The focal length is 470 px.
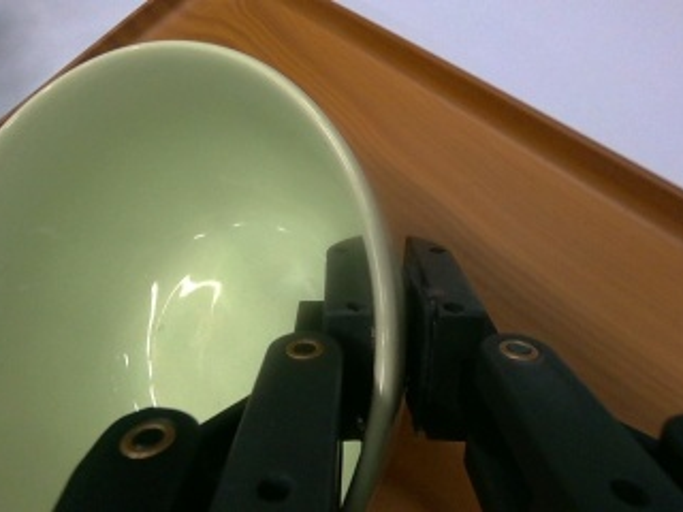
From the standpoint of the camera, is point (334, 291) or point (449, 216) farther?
point (449, 216)

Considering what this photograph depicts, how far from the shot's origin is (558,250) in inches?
5.81

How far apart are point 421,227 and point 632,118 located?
0.084 meters

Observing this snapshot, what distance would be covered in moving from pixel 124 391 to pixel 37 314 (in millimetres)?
37

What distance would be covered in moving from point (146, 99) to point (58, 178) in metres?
0.039

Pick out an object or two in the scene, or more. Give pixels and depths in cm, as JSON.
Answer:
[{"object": "bowl", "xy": [131, 280], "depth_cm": 16.1}, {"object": "tray", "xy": [573, 225], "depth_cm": 15.0}]

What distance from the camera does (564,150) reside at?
6.17 inches

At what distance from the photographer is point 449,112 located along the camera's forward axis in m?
0.182

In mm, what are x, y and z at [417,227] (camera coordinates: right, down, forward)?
(27, -10, 165)

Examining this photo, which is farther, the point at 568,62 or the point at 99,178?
the point at 568,62

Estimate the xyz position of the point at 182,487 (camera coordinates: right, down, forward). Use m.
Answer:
(-0.017, 0.025, 0.051)

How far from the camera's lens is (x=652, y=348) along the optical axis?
129 mm

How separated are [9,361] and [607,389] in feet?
0.546

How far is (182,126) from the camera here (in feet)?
0.416

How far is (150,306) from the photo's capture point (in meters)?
0.162

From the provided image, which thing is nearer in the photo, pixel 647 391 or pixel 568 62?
pixel 647 391

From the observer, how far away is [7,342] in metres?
0.130

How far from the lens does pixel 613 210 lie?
5.83 inches
